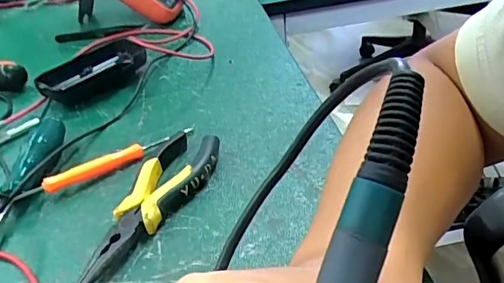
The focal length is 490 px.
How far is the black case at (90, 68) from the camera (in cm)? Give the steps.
Endpoints: (41, 94), (146, 50)
Physical size ≈ 11.6 cm
Size in pixels = √((146 − 41)² + (94 − 50)²) = 114 px
Distance from the camera = focal length × physical size / size in pixels = 490 × 11.6 / 114 = 49.9 cm
